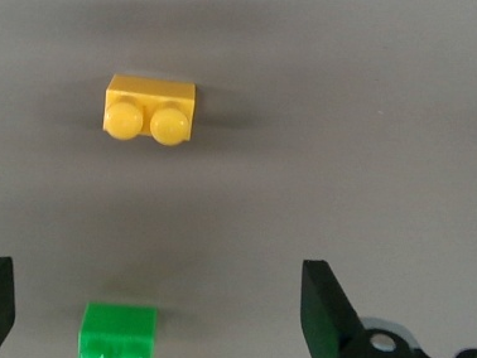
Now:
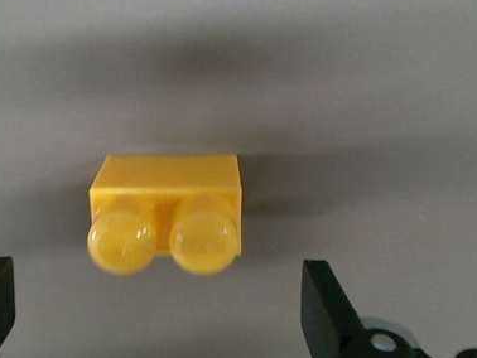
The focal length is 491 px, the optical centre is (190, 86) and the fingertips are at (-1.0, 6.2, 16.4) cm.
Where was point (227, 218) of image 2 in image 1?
[184, 115]
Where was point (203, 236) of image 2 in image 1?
[169, 124]
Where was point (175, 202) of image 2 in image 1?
[155, 104]
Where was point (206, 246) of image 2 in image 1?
[170, 129]
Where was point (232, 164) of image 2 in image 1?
[192, 88]
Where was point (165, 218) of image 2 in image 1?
[148, 112]
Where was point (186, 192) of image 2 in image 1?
[162, 99]
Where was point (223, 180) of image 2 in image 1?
[185, 96]
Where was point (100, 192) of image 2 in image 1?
[112, 92]
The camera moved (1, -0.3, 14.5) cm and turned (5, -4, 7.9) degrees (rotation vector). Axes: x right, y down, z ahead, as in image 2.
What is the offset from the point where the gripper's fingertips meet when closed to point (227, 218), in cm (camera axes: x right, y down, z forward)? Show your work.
Same point in image 1: (184, 115)
Lens distortion: small
With the camera's turn undone = (184, 115) rotated by (-5, 4, -7.9) degrees = (225, 156)
Shift in y = 156 - 218 = -62 px
Pixels from centre = 156 - 86 = 70 px
Depth = (focal length · move down - pixels from centre · move ahead) / shift = (491 · (-0.3) - 70 · 14.5) / (-62) = (-147.3 - 1015) / (-62) = -1162.3 / (-62) = 18.7 cm
Right of the camera = (x - centre x) · depth / focal length = (227 - 190) · 18.7 / 491 = 1.4 cm
Down from the camera = (y - centre y) · depth / focal length = (218 - 86) · 18.7 / 491 = 5.0 cm
Offset = (right, down, depth) - fingertips = (1.4, 5.0, 18.7) - (-1.0, 6.2, 16.4) = (2.4, -1.2, 2.3) cm
Between the fingers? no
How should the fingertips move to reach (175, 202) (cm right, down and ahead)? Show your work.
Same point in image 1: (155, 104)
Lens distortion: small
With the camera's turn undone = (155, 104) rotated by (-5, 4, -7.9) degrees = (195, 149)
Shift in y = 149 - 202 = -53 px
Pixels from centre = 149 - 86 = 63 px
Depth = (focal length · move down - pixels from centre · move ahead) / shift = (491 · (-0.3) - 63 · 14.5) / (-53) = (-147.3 - 913.5) / (-53) = -1060.8 / (-53) = 20.0 cm
Right of the camera = (x - centre x) · depth / focal length = (175 - 190) · 20.0 / 491 = -0.6 cm
Down from the camera = (y - centre y) · depth / focal length = (202 - 86) · 20.0 / 491 = 4.7 cm
Offset = (right, down, depth) - fingertips = (-0.6, 4.7, 20.0) - (-1.0, 6.2, 16.4) = (0.4, -1.5, 3.6) cm
Between the fingers? no
